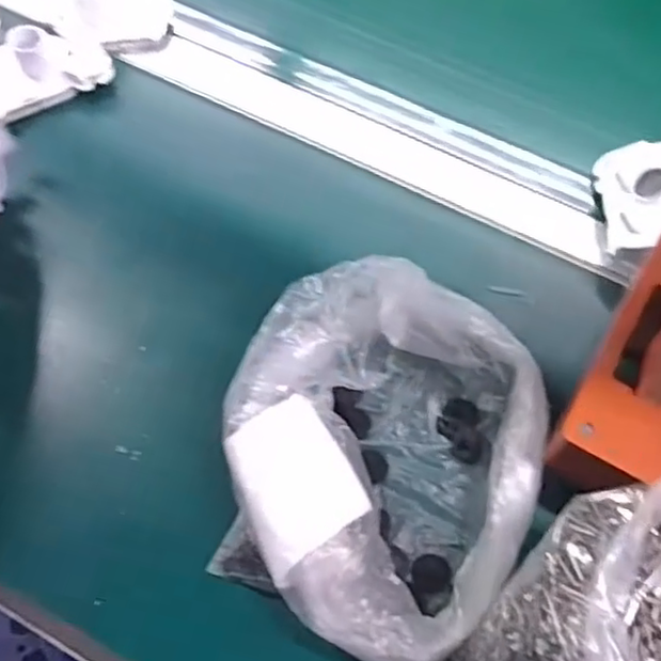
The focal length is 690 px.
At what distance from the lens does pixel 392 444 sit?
0.402 meters

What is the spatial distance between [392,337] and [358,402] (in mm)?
48

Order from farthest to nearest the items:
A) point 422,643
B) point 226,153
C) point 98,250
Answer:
point 226,153
point 98,250
point 422,643

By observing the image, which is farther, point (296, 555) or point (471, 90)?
point (471, 90)

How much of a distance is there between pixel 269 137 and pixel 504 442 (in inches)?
13.13

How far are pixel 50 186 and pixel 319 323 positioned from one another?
25.0 centimetres

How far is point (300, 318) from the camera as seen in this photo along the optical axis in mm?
381

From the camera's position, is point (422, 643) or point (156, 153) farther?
point (156, 153)

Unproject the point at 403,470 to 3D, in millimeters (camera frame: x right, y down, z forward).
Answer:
(42, 81, 396)

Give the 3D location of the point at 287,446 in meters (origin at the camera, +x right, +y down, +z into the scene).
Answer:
(-0.022, 0.062, 0.370)

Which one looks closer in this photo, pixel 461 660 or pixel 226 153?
pixel 461 660

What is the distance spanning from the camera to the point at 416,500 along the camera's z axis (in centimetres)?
38.8

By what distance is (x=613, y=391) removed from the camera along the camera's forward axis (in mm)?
345

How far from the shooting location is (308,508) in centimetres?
35.5

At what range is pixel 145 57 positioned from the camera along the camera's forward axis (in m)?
0.552

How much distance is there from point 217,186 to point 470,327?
0.845 ft

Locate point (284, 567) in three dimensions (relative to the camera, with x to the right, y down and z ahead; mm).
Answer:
(-22, 116, 339)

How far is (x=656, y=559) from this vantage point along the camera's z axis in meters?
0.282

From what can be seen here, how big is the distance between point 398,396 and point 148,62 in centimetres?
33.5

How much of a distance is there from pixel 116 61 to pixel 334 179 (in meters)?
0.184

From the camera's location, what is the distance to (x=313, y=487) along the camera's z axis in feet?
1.182

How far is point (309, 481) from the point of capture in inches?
14.23

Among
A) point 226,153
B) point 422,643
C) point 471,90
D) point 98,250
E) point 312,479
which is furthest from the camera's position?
point 471,90
